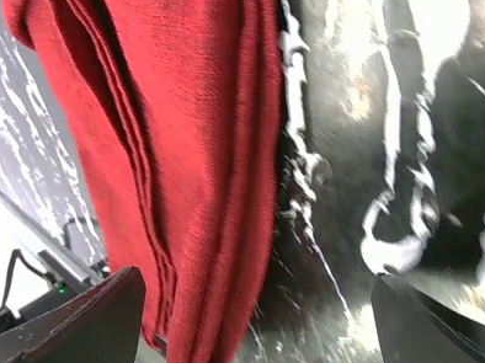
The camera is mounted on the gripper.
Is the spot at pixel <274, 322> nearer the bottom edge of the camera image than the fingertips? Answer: yes
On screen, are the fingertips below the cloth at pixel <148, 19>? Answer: yes
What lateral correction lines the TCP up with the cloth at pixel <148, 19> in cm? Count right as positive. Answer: -3.2
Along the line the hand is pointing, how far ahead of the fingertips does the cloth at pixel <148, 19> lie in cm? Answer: 6.1
